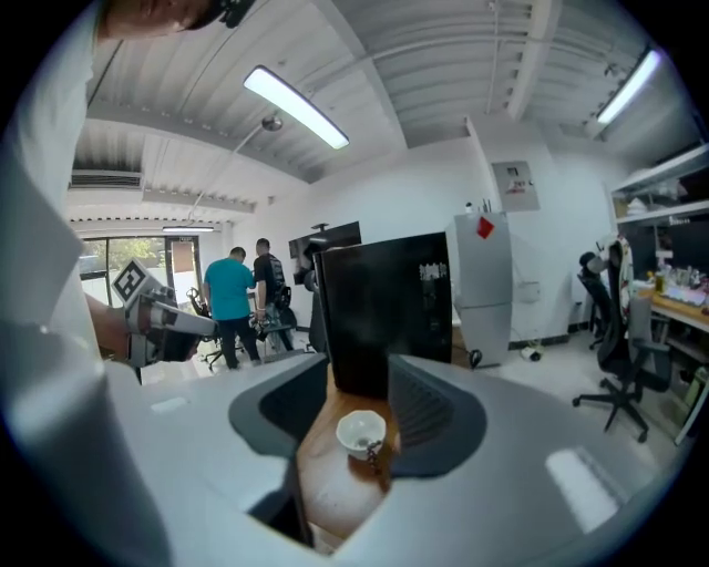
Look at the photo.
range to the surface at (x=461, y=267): 129.5 cm
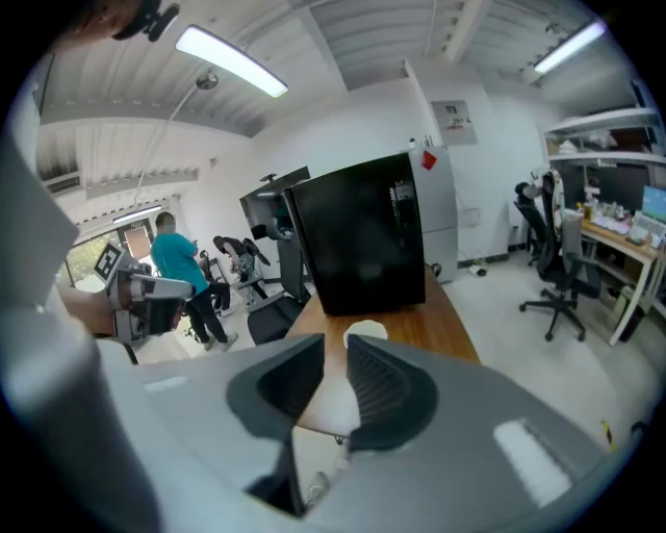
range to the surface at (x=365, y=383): 9.5 cm
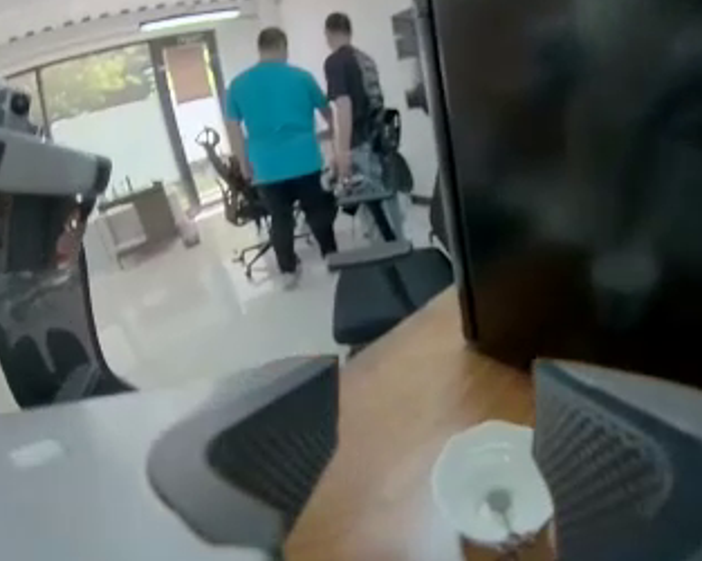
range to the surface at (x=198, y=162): 426.3 cm
